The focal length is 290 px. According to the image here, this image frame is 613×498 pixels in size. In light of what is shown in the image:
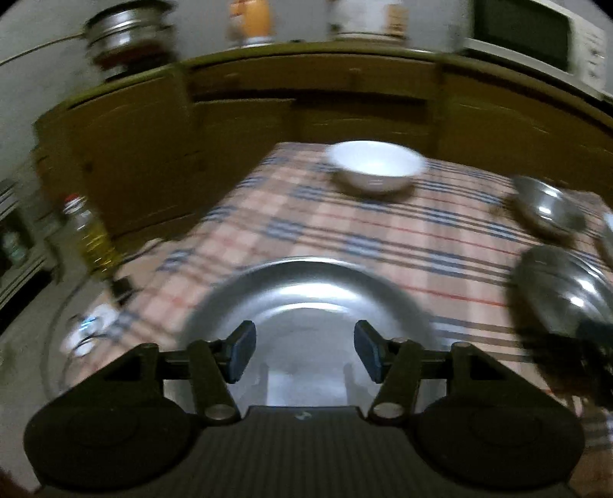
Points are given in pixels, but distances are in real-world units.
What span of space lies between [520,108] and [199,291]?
0.794 m

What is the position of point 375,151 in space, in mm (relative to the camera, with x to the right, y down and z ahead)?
(121, -191, 459)

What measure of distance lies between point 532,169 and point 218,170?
100.7cm

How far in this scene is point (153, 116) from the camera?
0.768m

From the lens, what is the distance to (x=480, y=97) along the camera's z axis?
0.521 metres

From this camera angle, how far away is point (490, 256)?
0.311 m

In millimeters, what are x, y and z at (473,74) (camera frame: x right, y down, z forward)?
(407, -453, 491)

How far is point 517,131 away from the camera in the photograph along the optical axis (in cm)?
52.4

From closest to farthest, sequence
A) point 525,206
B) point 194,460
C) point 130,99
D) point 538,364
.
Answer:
point 194,460 → point 538,364 → point 525,206 → point 130,99

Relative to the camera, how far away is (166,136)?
83.4 centimetres

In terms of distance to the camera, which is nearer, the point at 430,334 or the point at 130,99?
the point at 430,334

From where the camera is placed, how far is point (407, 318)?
0.233 metres

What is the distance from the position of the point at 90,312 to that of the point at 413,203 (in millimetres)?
565

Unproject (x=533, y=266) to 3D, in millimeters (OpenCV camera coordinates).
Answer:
(259, 6, 248)

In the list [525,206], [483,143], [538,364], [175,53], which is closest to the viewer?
[538,364]

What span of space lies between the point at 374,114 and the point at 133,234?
3.174 feet

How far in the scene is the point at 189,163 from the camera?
93.4cm

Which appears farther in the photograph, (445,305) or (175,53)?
(175,53)

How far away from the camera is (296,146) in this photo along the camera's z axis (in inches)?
23.12

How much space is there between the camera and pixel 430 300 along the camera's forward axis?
0.268 metres

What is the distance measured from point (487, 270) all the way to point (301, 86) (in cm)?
64.5

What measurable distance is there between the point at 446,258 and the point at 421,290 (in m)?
0.069

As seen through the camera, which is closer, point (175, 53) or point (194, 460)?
point (194, 460)
